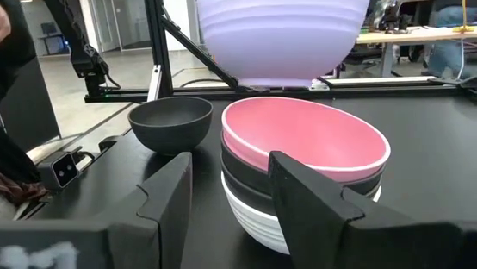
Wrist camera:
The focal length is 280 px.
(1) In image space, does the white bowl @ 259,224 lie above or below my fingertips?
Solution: below
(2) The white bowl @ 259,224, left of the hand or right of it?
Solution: right
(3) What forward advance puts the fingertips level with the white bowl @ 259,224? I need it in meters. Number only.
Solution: 0.091
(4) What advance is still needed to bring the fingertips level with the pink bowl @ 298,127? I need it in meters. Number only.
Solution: 0.202
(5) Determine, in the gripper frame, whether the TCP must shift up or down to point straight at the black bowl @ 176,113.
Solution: down
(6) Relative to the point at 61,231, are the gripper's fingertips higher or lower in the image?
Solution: higher
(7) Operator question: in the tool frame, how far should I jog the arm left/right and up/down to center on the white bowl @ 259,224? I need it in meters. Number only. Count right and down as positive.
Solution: 0.037, 0.111
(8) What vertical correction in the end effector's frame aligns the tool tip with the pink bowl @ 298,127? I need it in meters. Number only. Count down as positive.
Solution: 0.070
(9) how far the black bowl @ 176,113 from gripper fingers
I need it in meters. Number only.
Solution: 0.443
